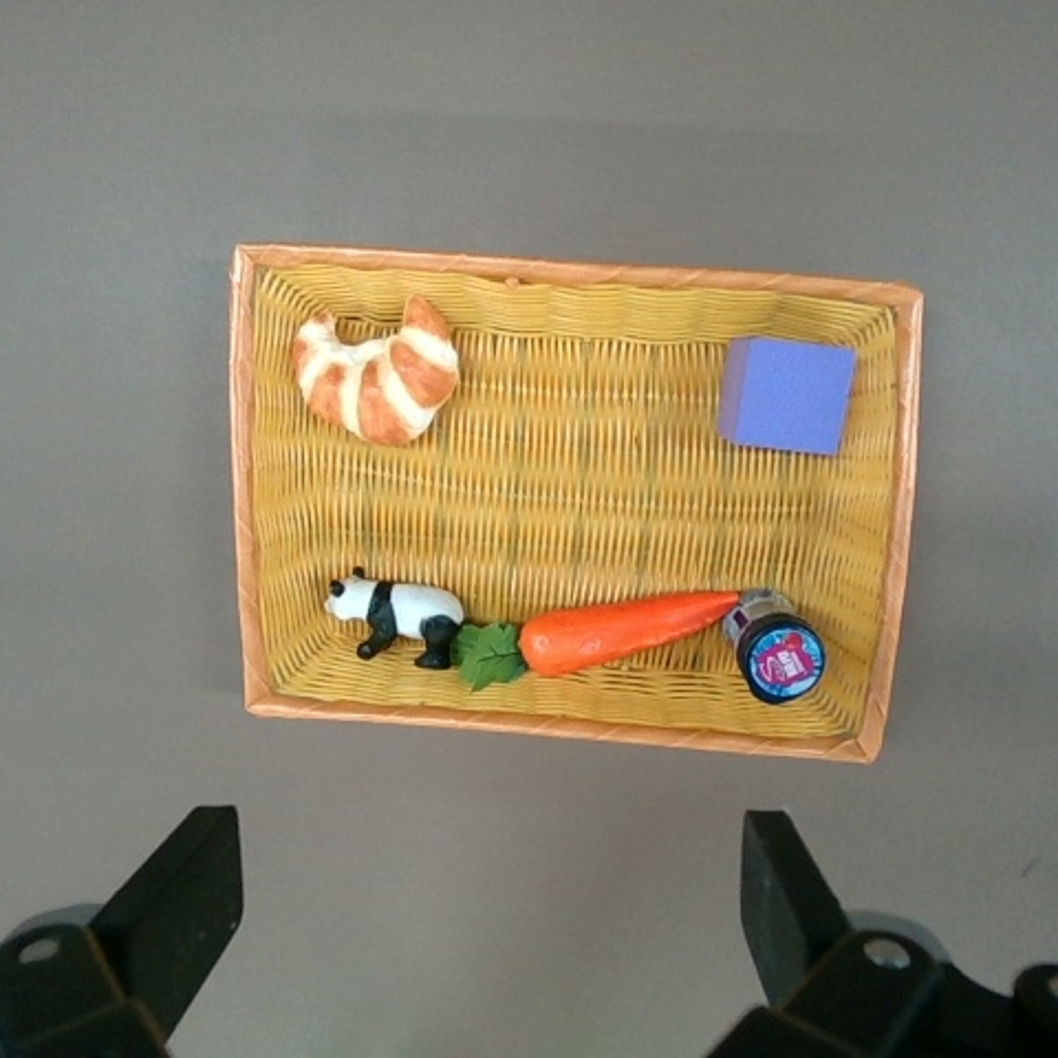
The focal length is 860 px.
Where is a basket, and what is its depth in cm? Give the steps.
Position in the image: (574, 479)
Endpoints: (235, 482), (908, 522)
Span in pixels = sqrt((908 - 235)^2 + (522 - 482)^2) = 674 px
Real span ≈ 40.0 cm
Distance = focal length * real span / span in pixels = 860 * 40.0 / 674 = 51.0 cm
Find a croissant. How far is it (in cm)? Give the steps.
Position in the image: (384, 386)
Endpoints: (303, 390), (456, 360)
Span in pixels = sqrt((456 - 303)^2 + (390 - 360)^2) = 156 px
Real span ≈ 9.6 cm
Distance = focal length * real span / span in pixels = 860 * 9.6 / 156 = 52.9 cm
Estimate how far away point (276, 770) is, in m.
0.60
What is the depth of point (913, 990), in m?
0.10
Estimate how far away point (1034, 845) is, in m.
0.59
